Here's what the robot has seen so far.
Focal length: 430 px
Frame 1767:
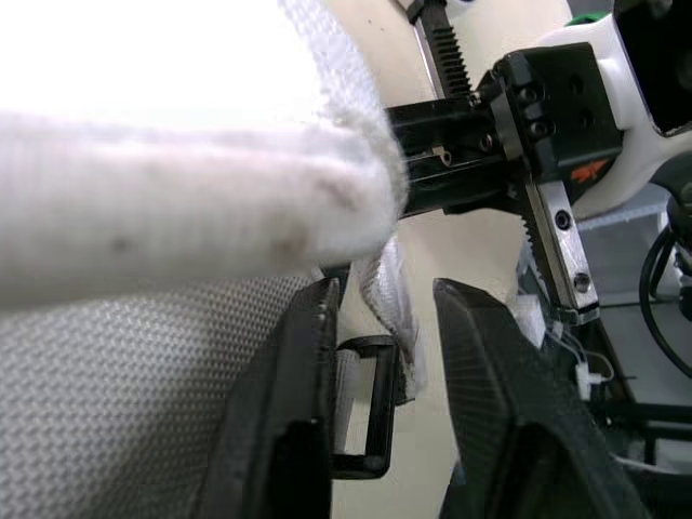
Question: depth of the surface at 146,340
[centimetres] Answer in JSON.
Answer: {"value_cm": 6.9}

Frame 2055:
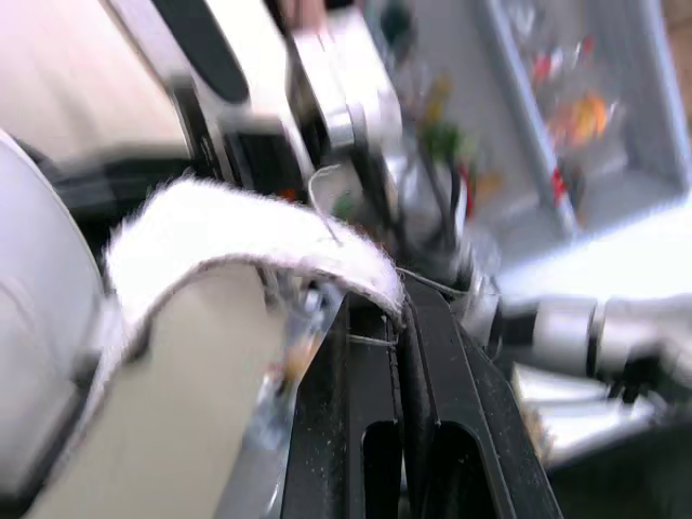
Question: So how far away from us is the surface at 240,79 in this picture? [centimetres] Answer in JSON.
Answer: {"value_cm": 32.9}

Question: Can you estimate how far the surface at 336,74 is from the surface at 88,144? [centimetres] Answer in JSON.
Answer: {"value_cm": 13.6}

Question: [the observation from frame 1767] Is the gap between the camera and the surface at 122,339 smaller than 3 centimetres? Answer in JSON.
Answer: {"value": false}

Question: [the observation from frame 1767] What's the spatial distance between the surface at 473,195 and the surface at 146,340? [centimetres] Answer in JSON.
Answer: {"value_cm": 10.1}

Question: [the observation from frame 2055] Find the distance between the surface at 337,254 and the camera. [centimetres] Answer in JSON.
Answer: {"value_cm": 6.8}

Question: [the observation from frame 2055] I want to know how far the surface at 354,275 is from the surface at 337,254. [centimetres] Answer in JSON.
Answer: {"value_cm": 0.5}

